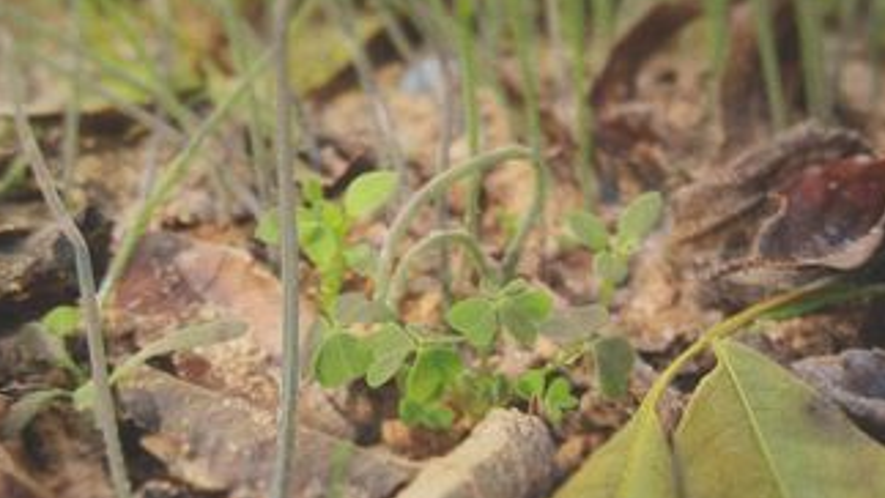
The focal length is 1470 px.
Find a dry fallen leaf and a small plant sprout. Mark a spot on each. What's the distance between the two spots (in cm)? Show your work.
Dry fallen leaf: at (245, 444), depth ≈ 20.2 cm
Small plant sprout: at (91, 346), depth ≈ 18.9 cm
Offset in the image plane ≈ 2.2 cm
Depth offset = 20.2 - 18.9 = 1.3 cm
Straight-line distance = √(offset in the image plane² + depth offset²) = √(2.2² + 1.3²) = 2.6 cm
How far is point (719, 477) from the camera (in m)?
0.193
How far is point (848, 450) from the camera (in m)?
0.193
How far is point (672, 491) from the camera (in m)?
0.194
